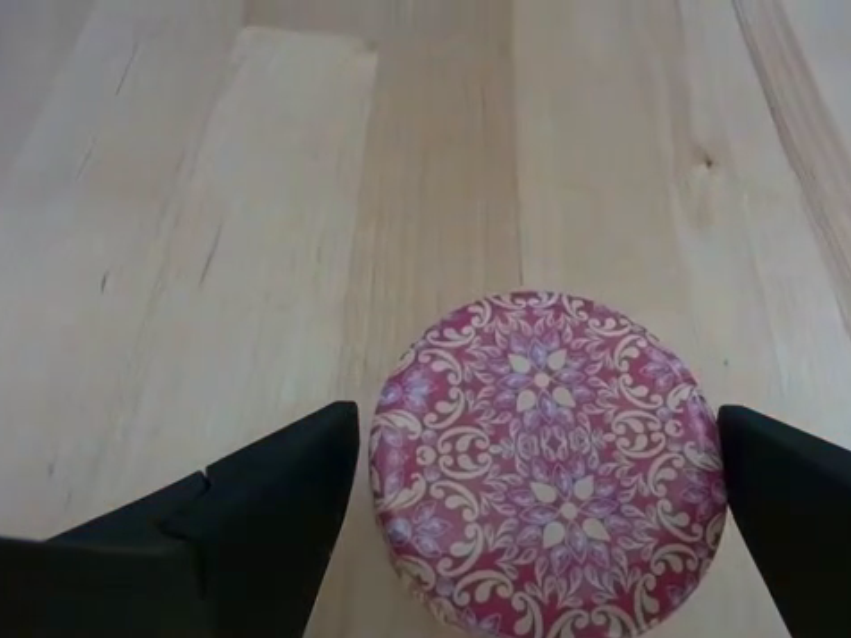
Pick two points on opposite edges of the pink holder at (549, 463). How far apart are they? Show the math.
Real size ≈ 5.8 cm
Edges: (370, 467), (721, 467)
Size in pixels = 721 - 370 = 351 px
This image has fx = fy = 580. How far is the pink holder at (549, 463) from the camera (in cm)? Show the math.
Depth = focal length * real size / size in pixels = 580 * 5.8 / 351 = 9.6 cm
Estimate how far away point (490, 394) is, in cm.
9.8
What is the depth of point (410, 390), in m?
0.097
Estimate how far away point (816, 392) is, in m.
0.154
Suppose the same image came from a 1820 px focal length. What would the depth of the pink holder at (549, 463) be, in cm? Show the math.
Depth = focal length * real size / size in pixels = 1820 * 5.8 / 351 = 30.1 cm
